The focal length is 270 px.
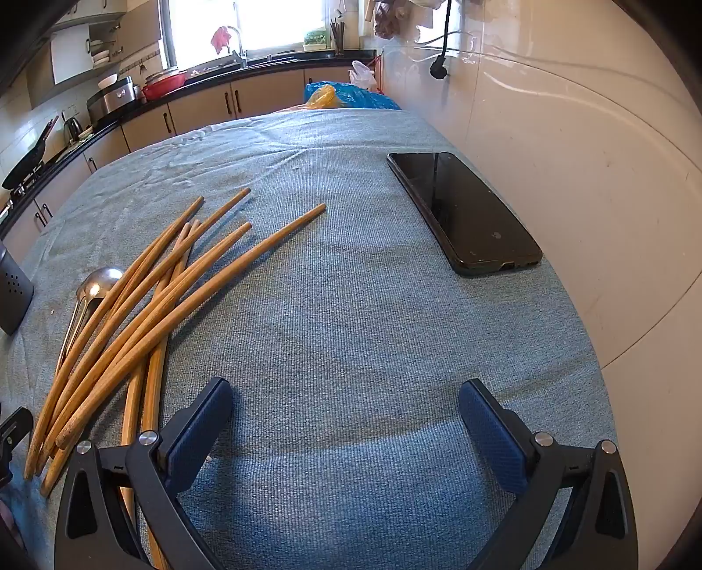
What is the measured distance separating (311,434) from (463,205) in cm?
18.9

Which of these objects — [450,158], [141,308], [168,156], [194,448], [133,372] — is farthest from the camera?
[168,156]

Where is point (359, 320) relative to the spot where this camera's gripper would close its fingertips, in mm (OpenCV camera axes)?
(6, -27, 8)

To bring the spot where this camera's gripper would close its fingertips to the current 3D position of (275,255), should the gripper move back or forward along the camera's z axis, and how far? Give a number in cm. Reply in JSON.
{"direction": "forward", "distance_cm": 3.5}

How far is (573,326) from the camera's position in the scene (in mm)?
132

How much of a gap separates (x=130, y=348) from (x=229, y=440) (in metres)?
0.079

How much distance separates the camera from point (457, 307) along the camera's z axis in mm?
142

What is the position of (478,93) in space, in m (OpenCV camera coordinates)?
(0.224, -0.356, 0.311)

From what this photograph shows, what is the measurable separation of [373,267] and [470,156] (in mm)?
398

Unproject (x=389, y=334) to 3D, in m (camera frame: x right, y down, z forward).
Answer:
(0.021, 0.016, 0.132)

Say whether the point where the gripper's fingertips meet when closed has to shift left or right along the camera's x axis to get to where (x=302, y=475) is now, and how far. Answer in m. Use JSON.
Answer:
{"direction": "left", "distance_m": 0.019}

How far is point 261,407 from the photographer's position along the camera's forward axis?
0.359ft

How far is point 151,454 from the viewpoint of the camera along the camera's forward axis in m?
0.054

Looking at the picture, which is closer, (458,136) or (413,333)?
(413,333)

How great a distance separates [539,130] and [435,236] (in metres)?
0.252

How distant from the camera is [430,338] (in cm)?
13.0

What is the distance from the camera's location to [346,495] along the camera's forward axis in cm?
8.7

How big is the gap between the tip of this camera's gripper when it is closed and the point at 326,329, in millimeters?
26

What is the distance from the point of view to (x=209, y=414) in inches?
3.40

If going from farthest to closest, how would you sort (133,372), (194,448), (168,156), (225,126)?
(225,126) → (168,156) → (133,372) → (194,448)

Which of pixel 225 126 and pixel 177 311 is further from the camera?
pixel 225 126

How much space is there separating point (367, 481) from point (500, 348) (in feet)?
0.308

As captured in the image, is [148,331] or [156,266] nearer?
[148,331]

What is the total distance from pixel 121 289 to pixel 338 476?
182 mm

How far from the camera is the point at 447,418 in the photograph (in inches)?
4.16

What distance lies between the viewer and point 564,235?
22.5 cm

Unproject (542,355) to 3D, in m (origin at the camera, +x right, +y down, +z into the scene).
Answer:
(0.111, 0.030, 0.121)
